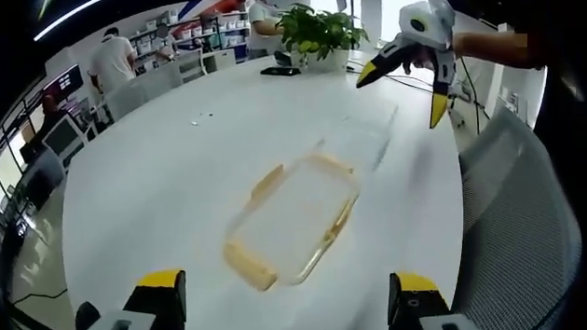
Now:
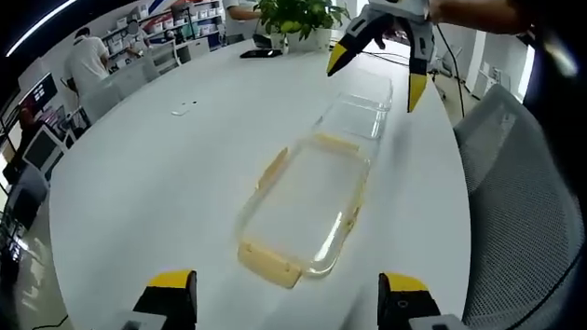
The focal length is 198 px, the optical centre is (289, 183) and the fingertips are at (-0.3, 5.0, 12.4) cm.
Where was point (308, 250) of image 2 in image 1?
[289, 259]
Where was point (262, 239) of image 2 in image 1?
[248, 244]
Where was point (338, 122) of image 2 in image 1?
[338, 145]
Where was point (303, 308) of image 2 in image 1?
[274, 309]
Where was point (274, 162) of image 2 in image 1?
[267, 177]
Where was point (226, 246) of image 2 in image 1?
[215, 247]
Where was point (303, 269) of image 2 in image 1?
[279, 275]
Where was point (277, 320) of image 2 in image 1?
[252, 319]
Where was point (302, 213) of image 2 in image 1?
[288, 225]
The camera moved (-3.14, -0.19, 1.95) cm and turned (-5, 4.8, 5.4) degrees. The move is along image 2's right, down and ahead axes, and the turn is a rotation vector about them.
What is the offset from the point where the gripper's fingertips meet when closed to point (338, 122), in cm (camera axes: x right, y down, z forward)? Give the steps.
Match in image 1: (338, 145)
Lens distortion: small
Corrected for the turn = (338, 145) rotated by (5, -4.8, -5.4) degrees = (317, 124)
Parallax in x = 317 - 338 = -21 px
Pixels from centre = 317 - 289 = 28 px
Depth = (focal length · move right - pixels from centre · move ahead) / parallax = (198 · (-3.14) - 28 · 1.95) / (-21) = (-621.72 - 54.6) / (-21) = -676.32 / (-21) = 32.2 cm
Right of the camera ≈ 8.5 cm
Down from the camera ≈ -10.4 cm
Offset = (right, down, depth) - fingertips = (8.5, -10.4, 32.2) - (-0.3, 5.0, 12.4) = (8.8, -15.4, 19.8) cm
Between the fingers? no
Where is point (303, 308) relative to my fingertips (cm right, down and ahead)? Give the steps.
Match in image 1: (274, 309)
Lens distortion: too large to triangulate
Depth ≈ 14.9 cm
Right of the camera ≈ 1.2 cm
Down from the camera ≈ 11.0 cm
Offset = (right, down, depth) - fingertips = (1.2, 11.0, 14.9) - (-0.3, 5.0, 12.4) = (1.5, 6.0, 2.5) cm
Between the fingers? no
